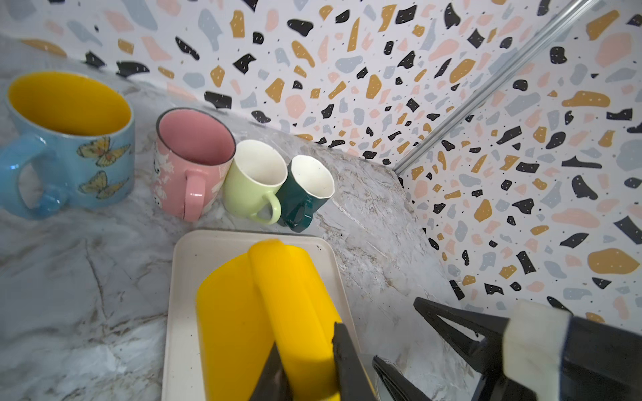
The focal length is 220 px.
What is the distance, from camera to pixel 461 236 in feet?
2.335

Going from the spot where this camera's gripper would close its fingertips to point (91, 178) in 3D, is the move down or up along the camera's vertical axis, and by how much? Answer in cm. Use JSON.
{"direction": "up", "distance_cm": 8.3}

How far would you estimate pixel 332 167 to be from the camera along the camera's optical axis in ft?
2.051

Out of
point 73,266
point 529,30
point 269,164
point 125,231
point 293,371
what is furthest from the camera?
point 529,30

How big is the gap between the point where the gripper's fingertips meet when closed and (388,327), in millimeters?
408

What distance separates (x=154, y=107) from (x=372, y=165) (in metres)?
0.607

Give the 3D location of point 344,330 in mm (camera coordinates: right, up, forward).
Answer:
(10, -40, 81)

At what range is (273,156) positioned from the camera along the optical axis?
1.185 ft

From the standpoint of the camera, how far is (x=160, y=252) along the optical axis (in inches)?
11.57

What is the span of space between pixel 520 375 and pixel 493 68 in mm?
795

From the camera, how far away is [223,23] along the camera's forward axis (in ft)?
1.310

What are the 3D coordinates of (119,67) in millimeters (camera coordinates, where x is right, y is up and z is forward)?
(-359, 244, 410)

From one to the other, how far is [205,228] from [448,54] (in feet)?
2.213

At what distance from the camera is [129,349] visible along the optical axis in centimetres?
23.4

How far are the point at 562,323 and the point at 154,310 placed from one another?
1.141 ft

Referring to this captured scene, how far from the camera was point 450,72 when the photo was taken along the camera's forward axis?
0.611 meters

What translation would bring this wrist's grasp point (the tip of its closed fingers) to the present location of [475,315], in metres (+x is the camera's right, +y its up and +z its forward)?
(0.136, -0.033, 0.098)

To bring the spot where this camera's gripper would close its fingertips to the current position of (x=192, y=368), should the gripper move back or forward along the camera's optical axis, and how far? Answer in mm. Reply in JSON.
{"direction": "forward", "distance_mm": 157}

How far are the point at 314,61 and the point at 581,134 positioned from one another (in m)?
0.653

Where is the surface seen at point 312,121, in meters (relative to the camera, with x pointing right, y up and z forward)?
(-0.014, 0.230, 0.618)

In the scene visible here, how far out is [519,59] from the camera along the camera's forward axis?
2.019 ft

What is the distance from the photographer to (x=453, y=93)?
0.672 m

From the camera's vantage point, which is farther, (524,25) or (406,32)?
(524,25)

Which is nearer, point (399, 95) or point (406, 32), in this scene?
point (406, 32)

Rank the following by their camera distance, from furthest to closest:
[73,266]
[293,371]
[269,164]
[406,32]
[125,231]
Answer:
[406,32]
[269,164]
[125,231]
[73,266]
[293,371]

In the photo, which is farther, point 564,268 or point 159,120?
point 564,268

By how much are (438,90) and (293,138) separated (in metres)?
0.442
